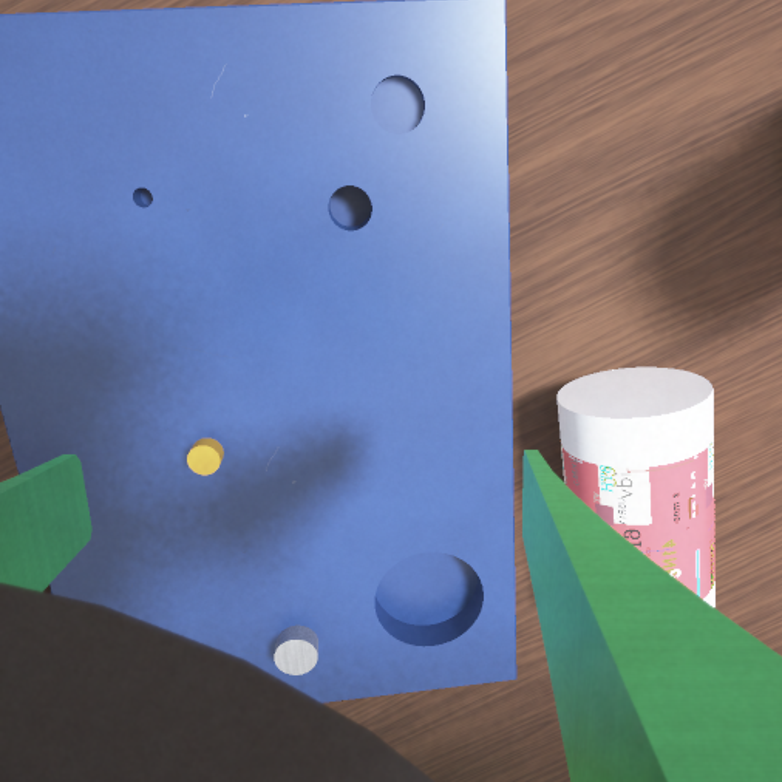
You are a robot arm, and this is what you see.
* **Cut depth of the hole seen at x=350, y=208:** 1.5 centimeters
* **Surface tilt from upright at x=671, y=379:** 0°
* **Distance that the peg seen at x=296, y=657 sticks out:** 0.8 centimeters
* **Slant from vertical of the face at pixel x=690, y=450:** 69°
